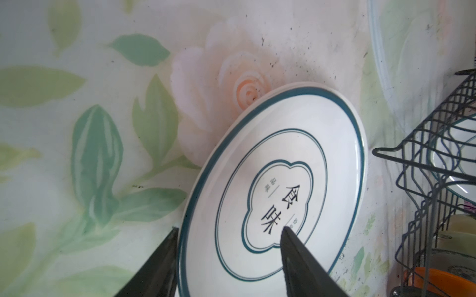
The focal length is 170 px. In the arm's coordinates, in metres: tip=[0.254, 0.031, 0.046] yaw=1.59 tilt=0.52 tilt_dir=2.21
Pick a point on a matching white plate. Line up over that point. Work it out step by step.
Matching white plate: pixel (283, 172)
Where the gripper would land: (216, 217)
Gap right in the picture ~ 0.061 m
Gap up in the picture ~ 0.020 m
Picture right, in the arm's axes = (cos(yaw), sin(yaw)) = (cos(1.59), sin(1.59)) = (-0.019, 1.000)
Picture up, in the arm's axes = (-sin(yaw), cos(yaw)) = (-1.000, -0.019)
Move = gap right * picture right + gap up * picture up = 0.061 * (-0.019, 1.000) + 0.020 * (-1.000, -0.019) = (-0.021, 0.061) m
Target = tip + move = (0.254, 0.031) + (-0.021, 0.061) = (0.233, 0.092) m
Distance to move = sqrt((-0.021)**2 + 0.061**2) = 0.065 m
Lined up already (within 0.02 m)? 0.065 >= 0.02, so no
